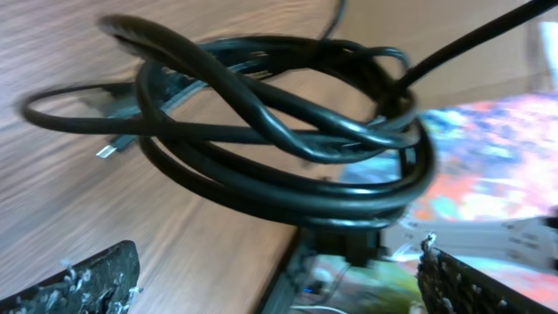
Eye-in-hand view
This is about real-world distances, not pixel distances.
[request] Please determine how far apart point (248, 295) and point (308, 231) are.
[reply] Looks like 148 mm.
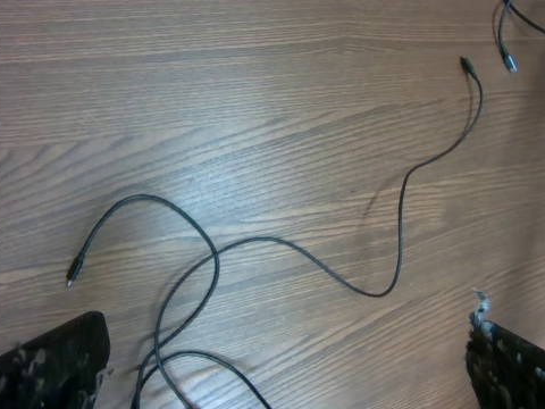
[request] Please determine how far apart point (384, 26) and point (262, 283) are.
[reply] Looks like 407 mm.
